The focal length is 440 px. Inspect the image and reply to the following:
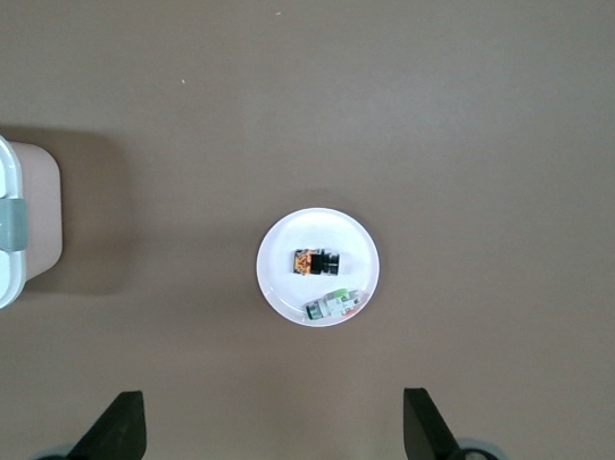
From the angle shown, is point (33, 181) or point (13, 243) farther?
point (33, 181)

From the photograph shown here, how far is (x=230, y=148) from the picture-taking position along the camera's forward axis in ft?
2.159

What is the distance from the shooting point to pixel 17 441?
2.450 ft

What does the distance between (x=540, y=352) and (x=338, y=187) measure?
0.412m

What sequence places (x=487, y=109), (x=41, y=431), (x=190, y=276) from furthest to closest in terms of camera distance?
(x=41, y=431) > (x=190, y=276) > (x=487, y=109)

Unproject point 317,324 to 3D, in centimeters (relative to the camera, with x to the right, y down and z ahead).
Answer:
(1.6, 14.5, 67.3)

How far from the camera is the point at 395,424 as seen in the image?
0.716 meters

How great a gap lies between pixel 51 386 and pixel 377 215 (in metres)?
0.614

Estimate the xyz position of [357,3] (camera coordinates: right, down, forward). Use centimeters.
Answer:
(7.0, -31.8, 62.2)

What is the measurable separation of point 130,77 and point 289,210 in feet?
1.005

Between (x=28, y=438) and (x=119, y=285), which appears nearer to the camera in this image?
(x=119, y=285)

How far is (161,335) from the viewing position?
0.706m

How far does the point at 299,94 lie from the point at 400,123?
0.153 metres

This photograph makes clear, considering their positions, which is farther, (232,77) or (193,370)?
(193,370)

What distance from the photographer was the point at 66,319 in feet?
2.322

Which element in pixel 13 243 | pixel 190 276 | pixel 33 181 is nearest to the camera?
pixel 13 243

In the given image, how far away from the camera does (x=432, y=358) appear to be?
27.43 inches

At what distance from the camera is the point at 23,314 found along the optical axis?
710 millimetres

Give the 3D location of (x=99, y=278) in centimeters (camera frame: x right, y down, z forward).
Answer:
(-33.3, 7.8, 69.5)

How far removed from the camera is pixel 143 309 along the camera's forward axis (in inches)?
27.57

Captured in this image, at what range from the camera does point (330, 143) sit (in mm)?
652

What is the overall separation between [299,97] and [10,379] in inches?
26.42

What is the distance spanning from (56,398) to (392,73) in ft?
2.481
